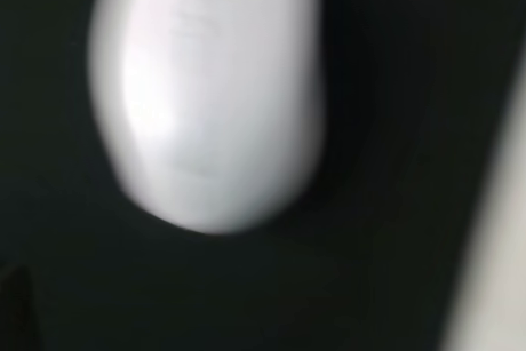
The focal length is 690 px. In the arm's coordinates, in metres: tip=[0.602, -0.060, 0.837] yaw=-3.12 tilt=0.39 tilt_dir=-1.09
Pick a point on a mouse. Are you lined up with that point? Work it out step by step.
Mouse: pixel (207, 65)
Where the gripper would land: (338, 170)
Gap right in the picture ~ -0.040 m
Gap up in the picture ~ 0.036 m
Picture right, in the arm's axes = (cos(yaw), sin(yaw)) = (cos(-3.12), sin(-3.12)) = (-1.000, -0.022)
Picture up, in the arm's axes = (-sin(yaw), cos(yaw)) = (0.022, -1.000)
Move = gap right * picture right + gap up * picture up = -0.040 * (-1.000, -0.022) + 0.036 * (0.022, -1.000) = (0.041, -0.035) m
New position = tip + move = (0.602, -0.060) + (0.041, -0.035) = (0.643, -0.095) m
Length of the move = sqrt(0.041**2 + (-0.035)**2) = 0.054 m
Lined up (within 0.02 m)? 0.054 >= 0.02, so no
